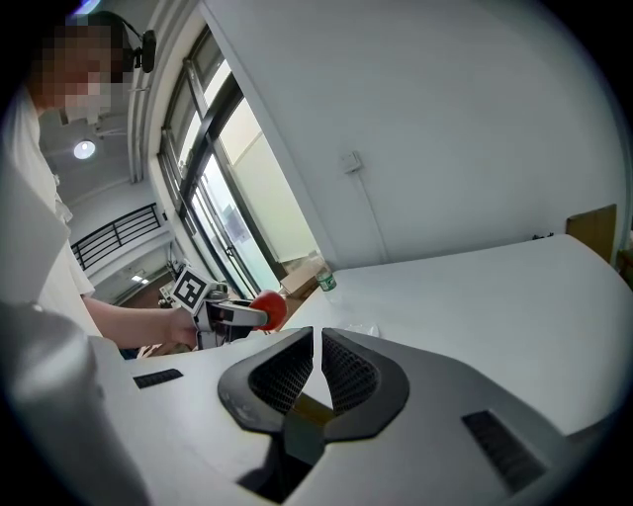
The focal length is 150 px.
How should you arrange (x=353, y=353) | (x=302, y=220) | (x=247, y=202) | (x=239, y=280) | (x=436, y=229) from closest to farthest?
(x=353, y=353), (x=436, y=229), (x=302, y=220), (x=247, y=202), (x=239, y=280)

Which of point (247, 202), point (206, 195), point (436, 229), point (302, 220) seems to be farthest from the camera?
point (206, 195)

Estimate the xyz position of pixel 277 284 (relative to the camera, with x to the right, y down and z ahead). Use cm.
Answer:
(-50.8, 40.1, 186.0)

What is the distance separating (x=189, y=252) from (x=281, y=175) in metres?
3.193

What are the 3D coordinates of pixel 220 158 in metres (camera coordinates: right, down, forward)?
(-1.057, -1.031, 1.302)

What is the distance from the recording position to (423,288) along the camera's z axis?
40.1 centimetres

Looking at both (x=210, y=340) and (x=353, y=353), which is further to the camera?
(x=210, y=340)

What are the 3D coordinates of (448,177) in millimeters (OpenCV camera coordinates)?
(512, -295, 433)

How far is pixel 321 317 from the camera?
0.518 m

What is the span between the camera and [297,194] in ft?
2.602

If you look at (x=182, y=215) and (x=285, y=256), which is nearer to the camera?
(x=285, y=256)

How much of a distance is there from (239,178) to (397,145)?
1.479 m

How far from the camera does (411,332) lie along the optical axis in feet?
0.979

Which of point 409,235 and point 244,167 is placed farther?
point 244,167

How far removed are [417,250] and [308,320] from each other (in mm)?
578

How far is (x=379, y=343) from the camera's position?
0.072 meters

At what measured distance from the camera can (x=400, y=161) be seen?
505 mm

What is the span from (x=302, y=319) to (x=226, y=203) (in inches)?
69.62

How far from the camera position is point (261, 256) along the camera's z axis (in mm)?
1744

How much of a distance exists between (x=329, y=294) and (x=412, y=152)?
2.122 feet

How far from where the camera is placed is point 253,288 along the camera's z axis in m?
2.212

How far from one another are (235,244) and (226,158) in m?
1.120

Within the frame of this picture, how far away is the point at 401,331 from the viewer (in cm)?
31.8
